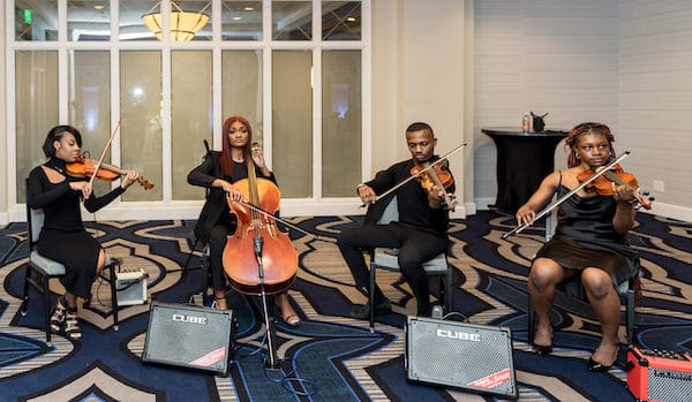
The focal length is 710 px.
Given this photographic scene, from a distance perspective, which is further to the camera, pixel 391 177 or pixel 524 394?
pixel 391 177

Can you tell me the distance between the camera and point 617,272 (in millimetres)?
3271

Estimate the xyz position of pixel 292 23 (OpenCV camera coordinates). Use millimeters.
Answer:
(-604, -1999, 7973)

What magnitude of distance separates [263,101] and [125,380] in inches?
206

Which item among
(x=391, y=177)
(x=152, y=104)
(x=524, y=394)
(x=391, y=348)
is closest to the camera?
(x=524, y=394)

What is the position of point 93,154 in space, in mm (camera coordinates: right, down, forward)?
(-2781, -509, 7816)

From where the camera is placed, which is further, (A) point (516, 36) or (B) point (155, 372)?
(A) point (516, 36)

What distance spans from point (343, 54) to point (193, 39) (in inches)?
66.0

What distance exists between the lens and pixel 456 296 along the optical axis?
4527 millimetres

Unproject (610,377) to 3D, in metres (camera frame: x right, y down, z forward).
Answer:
(1.18, 0.79, 3.16)

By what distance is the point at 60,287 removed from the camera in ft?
15.1

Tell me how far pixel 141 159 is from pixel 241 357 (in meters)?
5.02

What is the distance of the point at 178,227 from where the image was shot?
7215 millimetres

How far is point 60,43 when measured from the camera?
24.9ft

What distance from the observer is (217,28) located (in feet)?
25.7

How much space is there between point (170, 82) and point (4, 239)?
8.05 feet

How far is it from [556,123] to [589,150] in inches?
207

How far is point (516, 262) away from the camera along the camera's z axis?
557 cm

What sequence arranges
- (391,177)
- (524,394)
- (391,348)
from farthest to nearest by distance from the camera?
(391,177), (391,348), (524,394)

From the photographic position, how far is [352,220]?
7672 mm

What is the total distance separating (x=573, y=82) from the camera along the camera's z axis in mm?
8484

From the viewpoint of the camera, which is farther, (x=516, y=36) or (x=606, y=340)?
(x=516, y=36)

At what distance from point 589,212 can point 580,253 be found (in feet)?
0.75
